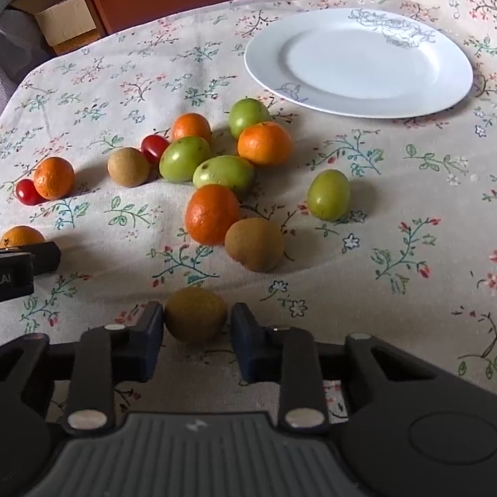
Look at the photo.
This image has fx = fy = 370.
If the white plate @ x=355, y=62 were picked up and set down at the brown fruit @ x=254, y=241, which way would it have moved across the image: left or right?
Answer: left
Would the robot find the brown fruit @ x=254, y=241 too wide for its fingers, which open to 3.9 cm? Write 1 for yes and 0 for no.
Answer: 0
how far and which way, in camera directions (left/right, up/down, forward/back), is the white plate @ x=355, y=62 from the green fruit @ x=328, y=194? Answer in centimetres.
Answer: right by 7.1 cm, up by 12.6 cm, forward by 9.6 cm
